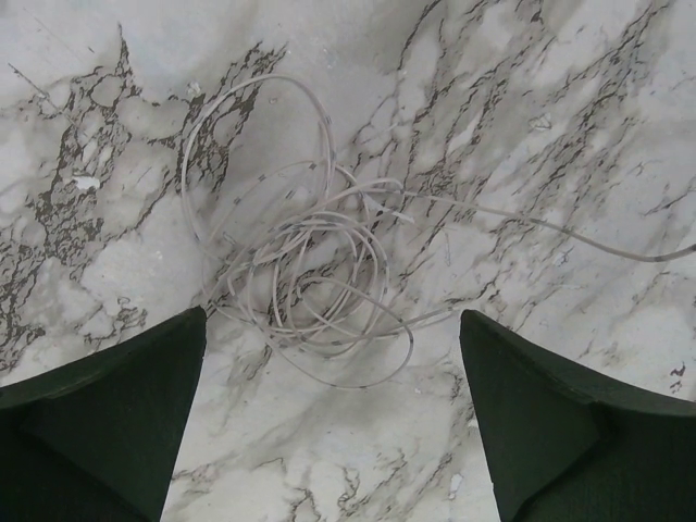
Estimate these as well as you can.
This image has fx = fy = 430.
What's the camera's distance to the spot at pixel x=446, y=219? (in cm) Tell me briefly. From where the picture was taken, the spot at pixel x=446, y=219 is about 19.7 cm away.
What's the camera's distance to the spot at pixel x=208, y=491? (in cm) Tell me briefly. From where the picture was taken, the spot at pixel x=208, y=491 is about 22.0 cm away.
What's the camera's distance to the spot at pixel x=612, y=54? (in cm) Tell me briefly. From where the picture was taken, the spot at pixel x=612, y=54 is about 18.8 cm away.
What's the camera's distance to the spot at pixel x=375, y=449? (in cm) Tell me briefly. From where the picture was taken, the spot at pixel x=375, y=449 is about 23.2 cm away.
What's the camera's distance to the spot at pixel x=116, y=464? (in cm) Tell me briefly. From where the picture was taken, the spot at pixel x=116, y=464 is about 9.2 cm away.
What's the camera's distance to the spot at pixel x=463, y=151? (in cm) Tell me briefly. From where the picture was taken, the spot at pixel x=463, y=151 is about 18.9 cm away.
